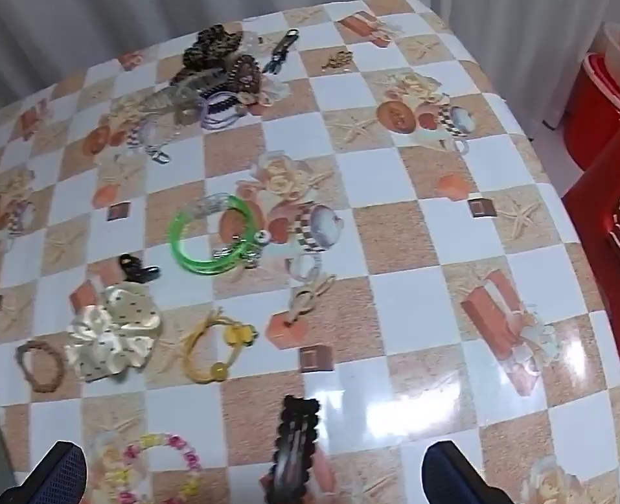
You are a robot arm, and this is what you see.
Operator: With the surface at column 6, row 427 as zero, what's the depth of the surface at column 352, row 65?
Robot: Close to 7.4 in.
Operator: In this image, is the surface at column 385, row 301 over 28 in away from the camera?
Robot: nope
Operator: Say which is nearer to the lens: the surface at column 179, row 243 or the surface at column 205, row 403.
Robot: the surface at column 205, row 403
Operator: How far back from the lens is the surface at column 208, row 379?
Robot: It's 11.2 in away.
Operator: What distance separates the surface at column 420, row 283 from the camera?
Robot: Somewhere near 12.5 in.
